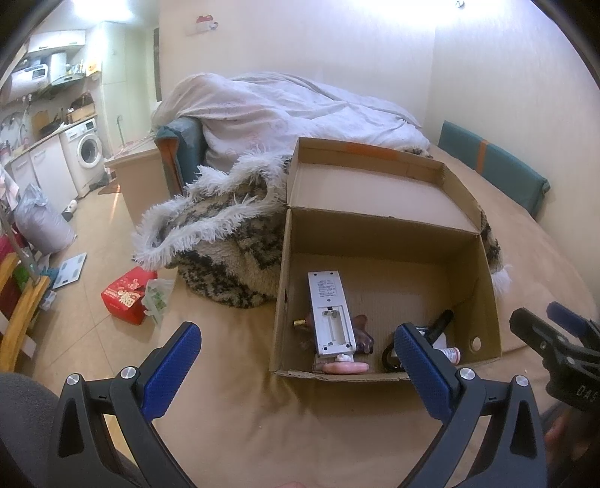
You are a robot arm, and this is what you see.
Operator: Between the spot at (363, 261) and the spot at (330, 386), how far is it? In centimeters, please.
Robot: Just about 19 cm.
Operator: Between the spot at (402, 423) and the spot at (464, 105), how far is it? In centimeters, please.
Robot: Just about 181 cm.
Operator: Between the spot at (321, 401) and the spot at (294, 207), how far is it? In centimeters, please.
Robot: Just about 23 cm.
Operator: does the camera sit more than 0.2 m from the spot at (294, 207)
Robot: Yes
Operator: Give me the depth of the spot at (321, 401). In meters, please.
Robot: 0.24 m.
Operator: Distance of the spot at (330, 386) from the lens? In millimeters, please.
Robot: The spot at (330, 386) sits about 251 mm away.
